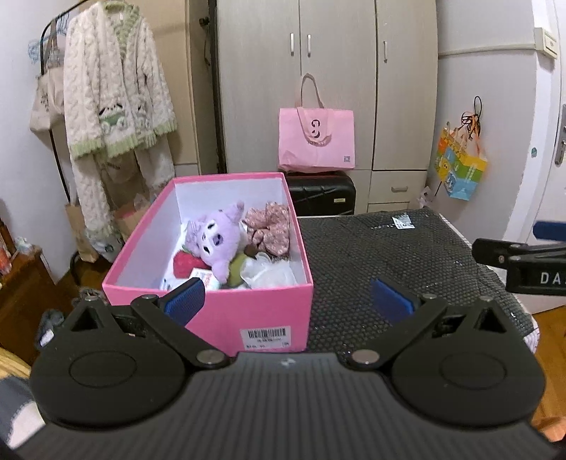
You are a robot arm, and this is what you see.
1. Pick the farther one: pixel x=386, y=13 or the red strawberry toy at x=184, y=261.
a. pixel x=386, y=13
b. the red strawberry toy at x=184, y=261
a
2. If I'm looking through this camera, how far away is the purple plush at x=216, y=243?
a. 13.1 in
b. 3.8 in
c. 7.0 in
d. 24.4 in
a
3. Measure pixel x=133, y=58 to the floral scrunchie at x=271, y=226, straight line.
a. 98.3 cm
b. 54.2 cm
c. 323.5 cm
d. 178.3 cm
a
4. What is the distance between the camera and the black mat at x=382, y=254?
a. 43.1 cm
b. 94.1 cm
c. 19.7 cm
a
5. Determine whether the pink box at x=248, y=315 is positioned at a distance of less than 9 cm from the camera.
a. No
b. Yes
a
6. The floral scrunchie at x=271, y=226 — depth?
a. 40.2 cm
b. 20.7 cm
a
